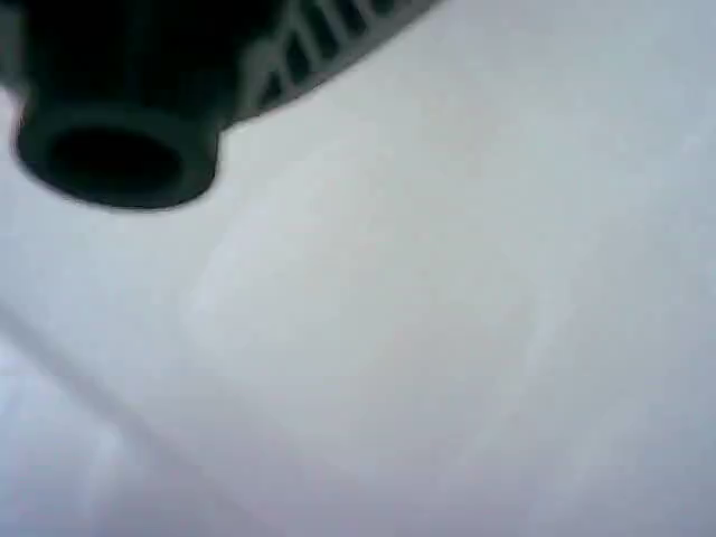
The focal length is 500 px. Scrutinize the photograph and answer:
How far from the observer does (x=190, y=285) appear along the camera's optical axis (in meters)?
0.20

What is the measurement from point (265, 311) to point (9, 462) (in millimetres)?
147

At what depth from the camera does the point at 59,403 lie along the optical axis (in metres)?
0.22

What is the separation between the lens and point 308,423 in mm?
224

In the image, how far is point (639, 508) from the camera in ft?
0.77

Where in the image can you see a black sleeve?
(113, 151)

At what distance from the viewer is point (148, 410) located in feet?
0.73

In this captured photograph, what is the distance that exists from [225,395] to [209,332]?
3.0 centimetres

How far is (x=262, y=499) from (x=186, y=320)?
3.71 inches

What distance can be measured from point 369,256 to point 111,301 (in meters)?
0.11

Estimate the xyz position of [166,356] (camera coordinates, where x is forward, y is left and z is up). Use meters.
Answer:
(0.215, 0.087, -0.037)

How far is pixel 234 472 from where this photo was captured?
0.23m

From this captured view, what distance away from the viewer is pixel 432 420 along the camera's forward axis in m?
0.22

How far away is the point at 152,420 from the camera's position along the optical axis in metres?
0.23

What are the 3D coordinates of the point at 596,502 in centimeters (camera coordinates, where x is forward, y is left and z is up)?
(23.4, -10.5, -10.8)
